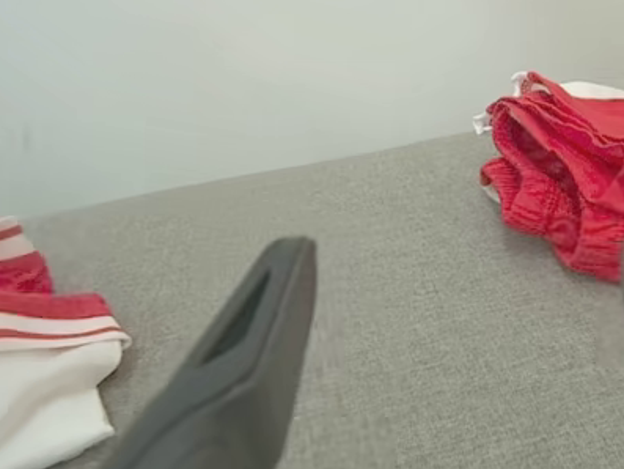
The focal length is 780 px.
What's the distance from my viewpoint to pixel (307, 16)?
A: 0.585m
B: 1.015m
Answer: A: 0.585m
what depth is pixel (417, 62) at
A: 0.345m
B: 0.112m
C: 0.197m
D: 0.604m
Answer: D: 0.604m
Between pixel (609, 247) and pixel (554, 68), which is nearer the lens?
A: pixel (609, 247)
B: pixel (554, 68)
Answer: A: pixel (609, 247)
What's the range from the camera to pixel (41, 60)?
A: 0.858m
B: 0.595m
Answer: B: 0.595m
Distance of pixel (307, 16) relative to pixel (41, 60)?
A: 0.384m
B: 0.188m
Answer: B: 0.188m
